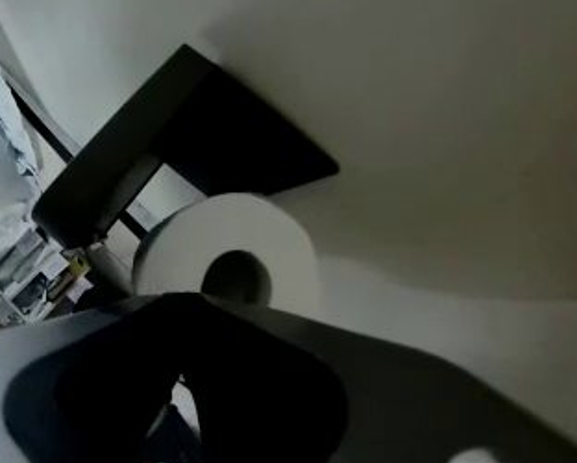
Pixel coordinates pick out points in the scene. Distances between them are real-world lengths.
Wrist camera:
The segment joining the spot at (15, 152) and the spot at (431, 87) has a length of 152 centimetres.
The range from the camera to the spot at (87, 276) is 259 centimetres.
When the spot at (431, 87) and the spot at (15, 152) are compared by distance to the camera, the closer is the spot at (431, 87).
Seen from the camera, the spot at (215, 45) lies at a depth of 10 centimetres.
